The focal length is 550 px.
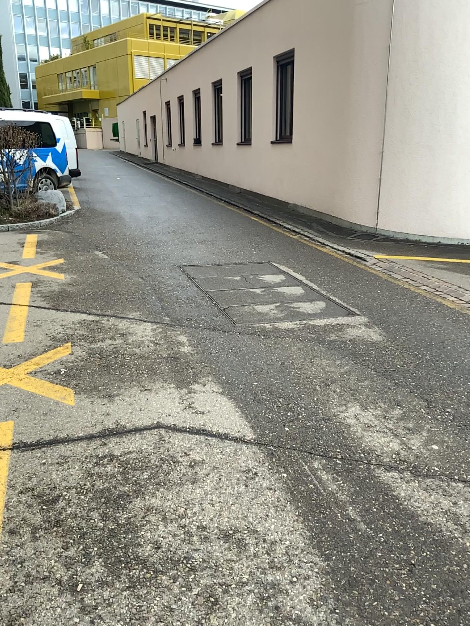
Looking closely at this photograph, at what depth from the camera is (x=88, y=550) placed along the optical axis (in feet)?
6.84

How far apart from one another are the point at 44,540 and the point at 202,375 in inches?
64.0

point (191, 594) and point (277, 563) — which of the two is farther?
point (277, 563)

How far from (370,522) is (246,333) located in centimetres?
225

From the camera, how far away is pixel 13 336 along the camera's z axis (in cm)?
405

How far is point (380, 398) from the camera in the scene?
133 inches

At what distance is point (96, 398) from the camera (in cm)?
326

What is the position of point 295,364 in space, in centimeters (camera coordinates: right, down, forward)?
(42, 36, 382)

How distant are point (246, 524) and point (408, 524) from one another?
673 millimetres

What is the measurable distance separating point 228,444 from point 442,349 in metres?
2.14

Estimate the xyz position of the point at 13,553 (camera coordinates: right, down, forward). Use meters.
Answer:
(-0.83, 0.90, 2.07)

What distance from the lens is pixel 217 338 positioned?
4242 millimetres

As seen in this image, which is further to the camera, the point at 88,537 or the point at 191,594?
the point at 88,537

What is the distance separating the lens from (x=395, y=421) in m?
3.11

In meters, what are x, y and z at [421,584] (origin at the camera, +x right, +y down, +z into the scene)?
(0.67, 0.97, 1.99)

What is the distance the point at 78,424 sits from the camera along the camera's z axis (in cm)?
297

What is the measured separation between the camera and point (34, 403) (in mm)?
3164

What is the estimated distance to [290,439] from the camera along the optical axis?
289cm

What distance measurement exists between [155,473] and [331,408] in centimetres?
115

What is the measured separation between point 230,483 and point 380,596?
0.81m
